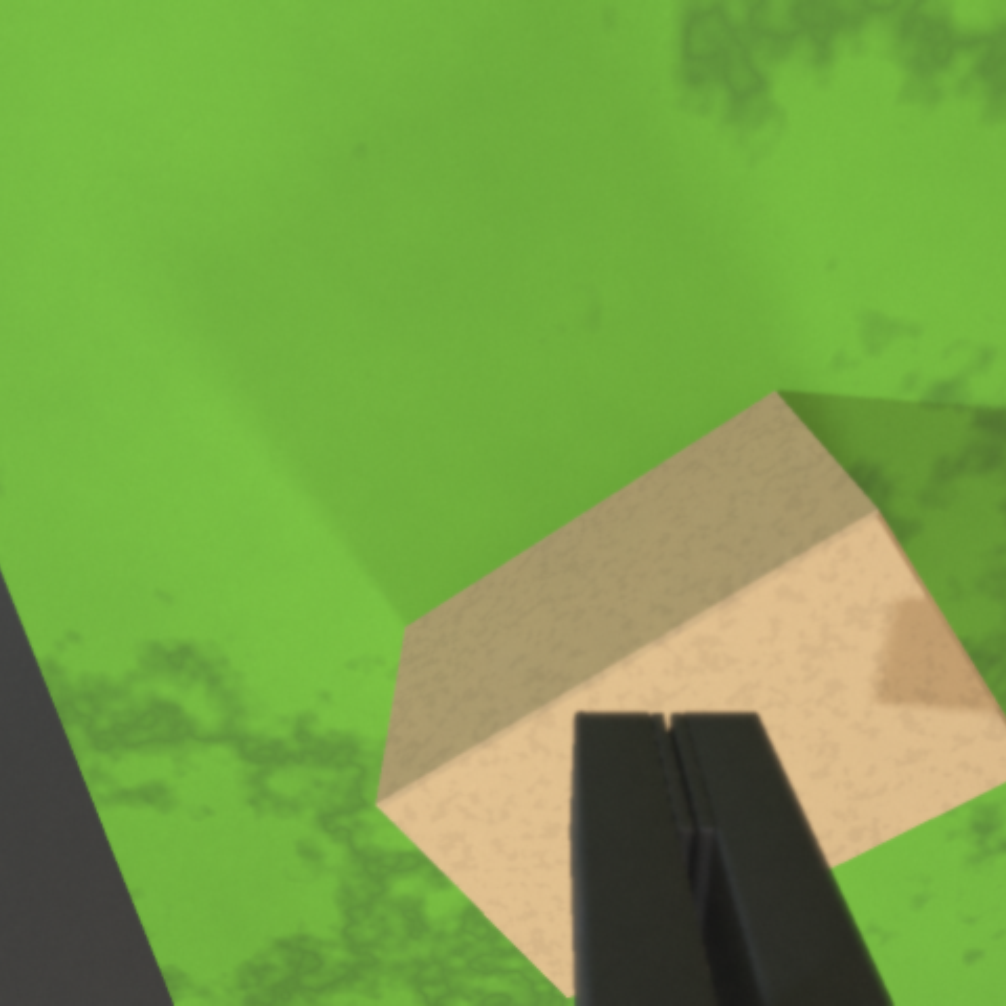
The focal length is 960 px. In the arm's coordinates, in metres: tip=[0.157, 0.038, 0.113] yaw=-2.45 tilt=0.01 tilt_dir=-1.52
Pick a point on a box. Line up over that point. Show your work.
Box: at (684, 625)
Where the gripper would land: (591, 477)
Error right in the image ≈ 0.009 m
Error up in the image ≈ -0.001 m
Image right, in the arm's axes = (cos(yaw), sin(yaw)) = (cos(-2.45), sin(-2.45)) = (-0.770, -0.638)
Image up, in the arm's axes = (-sin(yaw), cos(yaw)) = (0.638, -0.770)
Move = error right × image right + error up × image up = 0.009 × (-0.770, -0.638) + (-0.001) × (0.638, -0.770) = (-0.008, -0.005) m
New position = tip + move = (0.157, 0.038) + (-0.008, -0.005) = (0.149, 0.033) m
Length of the move = √((-0.008)² + (-0.005)²) = 0.009 m
Lined up before the move (within 0.02 m)? 0.009 < 0.02, so yes
